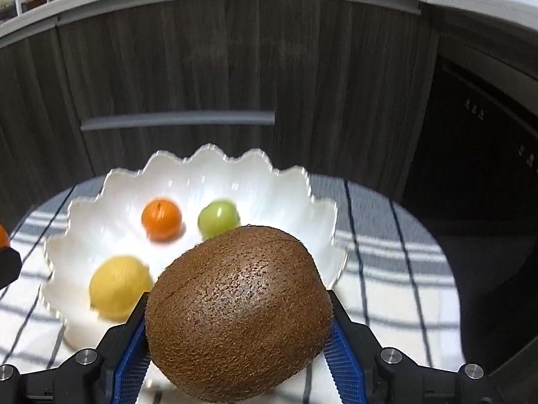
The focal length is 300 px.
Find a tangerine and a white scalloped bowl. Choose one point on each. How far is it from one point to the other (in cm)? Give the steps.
Tangerine: at (160, 218), depth: about 32.5 cm
White scalloped bowl: at (105, 226), depth: about 32.7 cm
Difference across the image: about 6.8 cm
Depth difference = 32.7 - 32.5 = 0.2 cm
Straight-line distance = sqrt(difference across the image^2 + depth difference^2) = sqrt(6.8^2 + 0.2^2) = 6.8 cm
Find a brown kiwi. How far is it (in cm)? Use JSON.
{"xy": [239, 313], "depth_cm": 7.8}
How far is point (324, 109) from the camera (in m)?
0.73
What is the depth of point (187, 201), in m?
0.37
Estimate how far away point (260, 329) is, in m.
0.08
